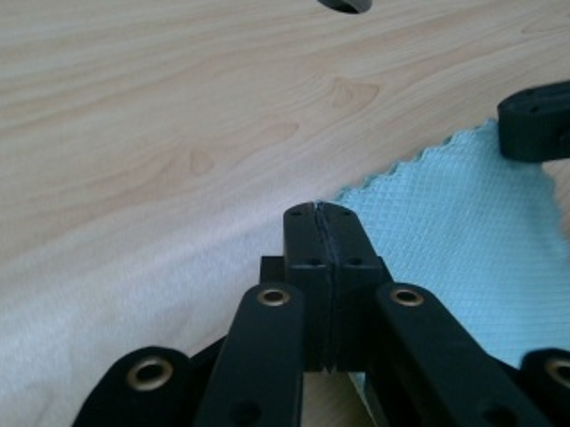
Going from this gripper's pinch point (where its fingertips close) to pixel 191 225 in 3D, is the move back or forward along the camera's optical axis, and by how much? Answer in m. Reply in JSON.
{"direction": "forward", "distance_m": 0.050}

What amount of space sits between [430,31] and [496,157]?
0.551 feet

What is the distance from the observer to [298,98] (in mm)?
219

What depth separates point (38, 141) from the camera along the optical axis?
168 millimetres

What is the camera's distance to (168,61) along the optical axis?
0.211 meters

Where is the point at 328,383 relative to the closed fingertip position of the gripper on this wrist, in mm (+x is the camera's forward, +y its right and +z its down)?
(29, 9, 55)

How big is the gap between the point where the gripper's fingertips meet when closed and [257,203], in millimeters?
67

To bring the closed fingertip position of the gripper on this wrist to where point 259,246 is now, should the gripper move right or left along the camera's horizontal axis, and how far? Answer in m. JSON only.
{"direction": "left", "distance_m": 0.019}

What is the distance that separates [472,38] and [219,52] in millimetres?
199

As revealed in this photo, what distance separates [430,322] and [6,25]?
246 millimetres

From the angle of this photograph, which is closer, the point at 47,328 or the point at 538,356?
the point at 538,356

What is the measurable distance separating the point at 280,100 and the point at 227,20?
0.239 ft

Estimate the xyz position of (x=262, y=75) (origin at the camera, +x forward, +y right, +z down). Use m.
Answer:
(0.222, -0.013, -0.079)

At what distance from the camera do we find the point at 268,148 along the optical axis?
7.68 inches

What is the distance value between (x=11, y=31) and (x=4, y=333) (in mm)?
160

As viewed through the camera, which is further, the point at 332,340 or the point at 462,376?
the point at 332,340

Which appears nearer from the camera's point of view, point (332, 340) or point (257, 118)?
point (332, 340)

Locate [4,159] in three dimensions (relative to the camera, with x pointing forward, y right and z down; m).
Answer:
(0.160, -0.118, -0.023)

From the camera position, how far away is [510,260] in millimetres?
178

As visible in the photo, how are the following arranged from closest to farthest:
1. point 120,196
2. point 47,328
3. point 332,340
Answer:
point 332,340 → point 47,328 → point 120,196

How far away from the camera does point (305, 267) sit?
0.261ft

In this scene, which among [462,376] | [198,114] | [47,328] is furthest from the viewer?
[198,114]

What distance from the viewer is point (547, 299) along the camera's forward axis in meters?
0.176

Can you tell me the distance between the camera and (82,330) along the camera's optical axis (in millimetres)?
134

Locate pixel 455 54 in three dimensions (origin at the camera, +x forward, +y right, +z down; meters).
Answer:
(0.279, 0.122, -0.115)

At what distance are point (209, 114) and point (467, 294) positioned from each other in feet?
0.493

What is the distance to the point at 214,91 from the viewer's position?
20.7 centimetres
